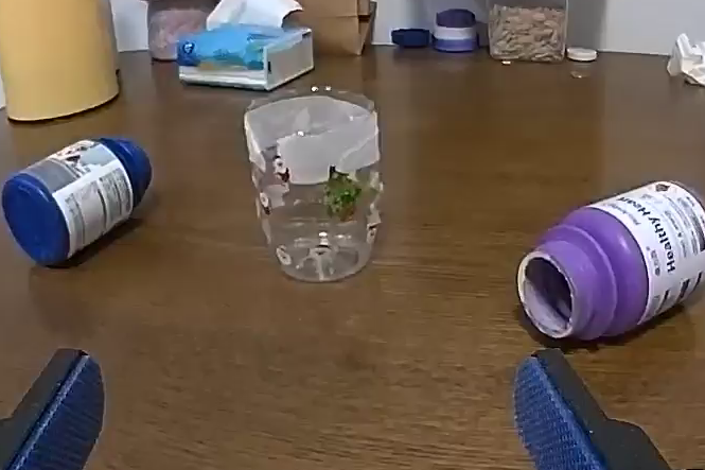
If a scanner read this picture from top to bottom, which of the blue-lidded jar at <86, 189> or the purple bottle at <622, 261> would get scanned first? The blue-lidded jar.
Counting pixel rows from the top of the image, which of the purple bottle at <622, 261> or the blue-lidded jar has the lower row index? The blue-lidded jar.
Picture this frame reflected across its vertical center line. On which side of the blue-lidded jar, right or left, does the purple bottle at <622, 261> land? Left.
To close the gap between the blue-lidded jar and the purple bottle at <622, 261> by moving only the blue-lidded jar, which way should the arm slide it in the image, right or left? Right.
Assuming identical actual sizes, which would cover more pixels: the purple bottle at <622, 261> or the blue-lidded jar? The purple bottle.
